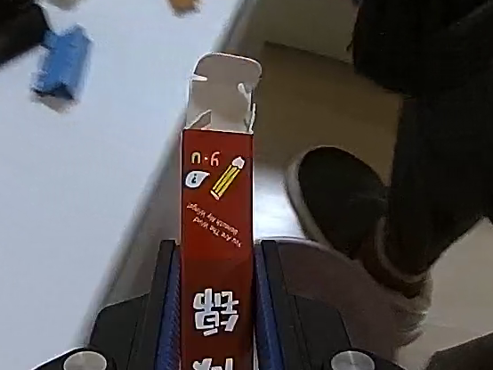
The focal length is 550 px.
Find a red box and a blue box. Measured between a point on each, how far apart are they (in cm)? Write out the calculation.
Red box: pixel (217, 237), depth ≈ 11.3 cm
Blue box: pixel (63, 62), depth ≈ 24.2 cm
Difference in the image plane ≈ 8.8 cm
Depth difference = 24.2 − 11.3 = 12.9 cm
Total distance = √(difference in the image plane² + depth difference²) = √(8.8² + 12.9²) = 15.6 cm
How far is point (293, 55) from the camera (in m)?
0.804
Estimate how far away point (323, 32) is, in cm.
70.1
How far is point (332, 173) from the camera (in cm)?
71.2
